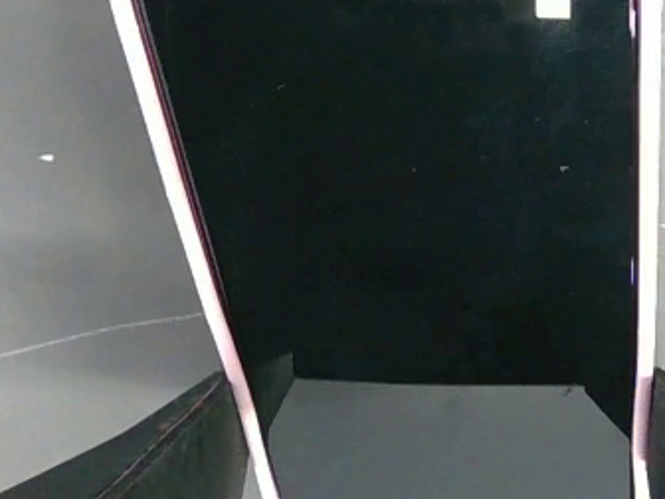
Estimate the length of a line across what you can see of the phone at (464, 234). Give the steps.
Actual span ≈ 7.5 cm
Endpoints: (192, 269), (655, 211)
Span in pixels = √((655 - 192)² + (269 - 211)²) = 467 px
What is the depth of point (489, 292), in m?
0.13
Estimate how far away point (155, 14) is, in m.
0.11
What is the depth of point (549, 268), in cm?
12.6
